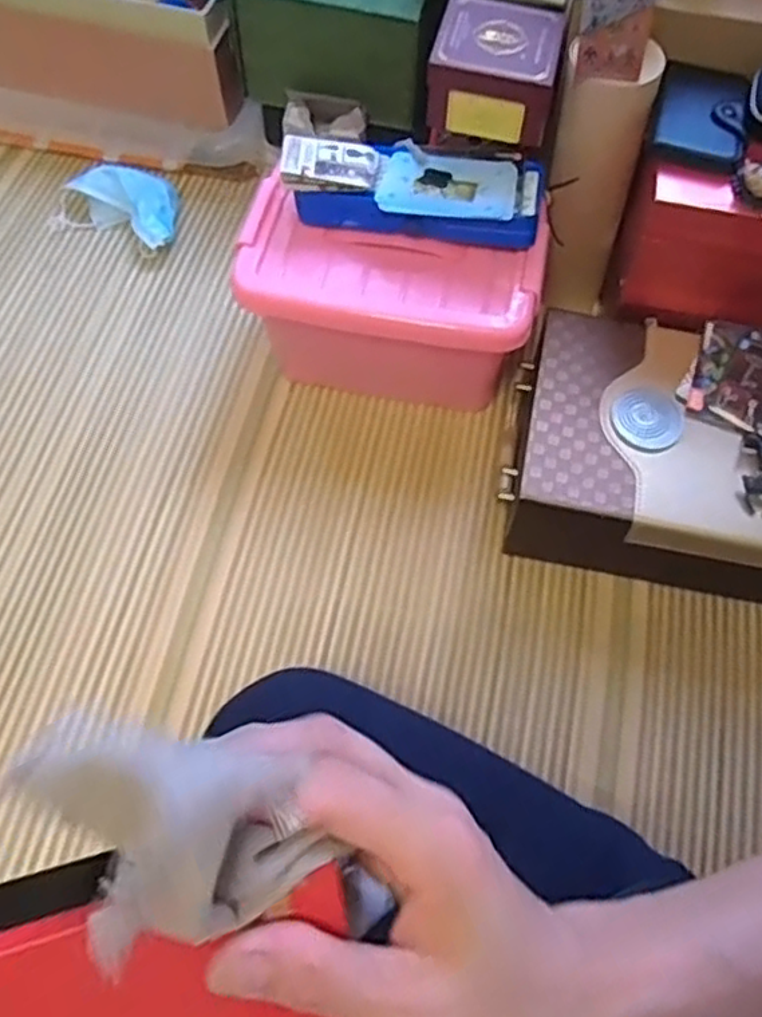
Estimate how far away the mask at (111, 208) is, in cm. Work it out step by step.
Edge pixels: (65, 183), (178, 221)
Real size ~ 12.8 cm
Apparent size = sqrt((178 - 65)**2 + (221 - 183)**2) = 119 px
Focal length ~ 810 px
Depth = focal length * real size / apparent size = 810 * 12.8 / 119 = 87.1 cm
